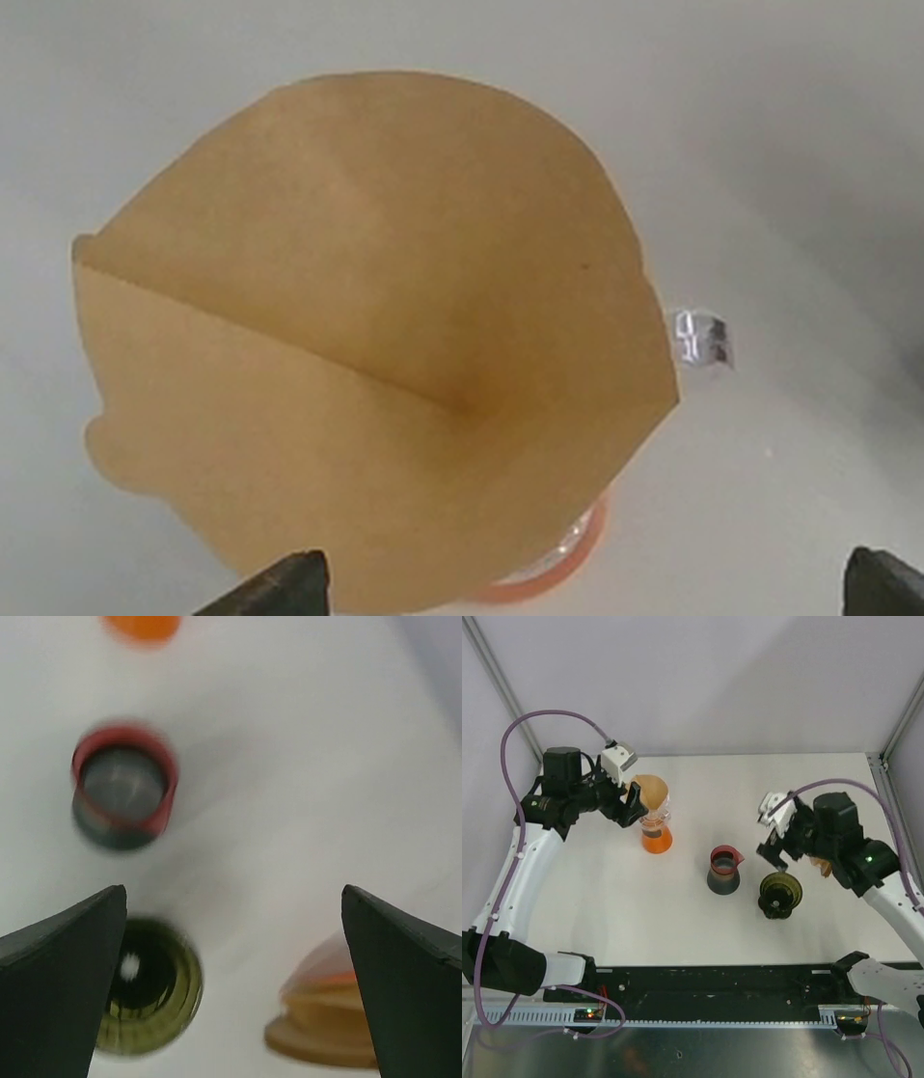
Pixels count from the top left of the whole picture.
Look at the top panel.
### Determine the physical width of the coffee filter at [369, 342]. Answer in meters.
Roughly 0.111 m

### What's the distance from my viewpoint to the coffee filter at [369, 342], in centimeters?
Roughly 26.2 cm

